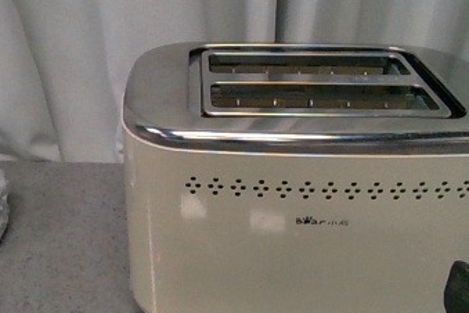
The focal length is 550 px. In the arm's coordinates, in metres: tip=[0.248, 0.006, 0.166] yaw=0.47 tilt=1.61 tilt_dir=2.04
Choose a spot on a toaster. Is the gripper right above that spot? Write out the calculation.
Toaster: at (310, 186)
Going straight down, the gripper lands: below the picture
Error right in the picture ≈ 0.076 m
Error up in the picture ≈ 0.196 m
Picture right, in the arm's axes = (cos(yaw), sin(yaw)) = (cos(0.47), sin(0.47)) = (0.892, 0.453)
Picture up, in the arm's axes = (-sin(yaw), cos(yaw)) = (-0.453, 0.892)
Move = error right × picture right + error up × picture up = 0.076 × (0.892, 0.453) + 0.196 × (-0.453, 0.892) = (-0.021, 0.209) m
New position = tip + move = (0.248, 0.006) + (-0.021, 0.209) = (0.227, 0.215) m
Length of the move = √((-0.021)² + 0.209²) = 0.210 m
Lined up (within 0.02 m)? 0.210 ≥ 0.02, so no
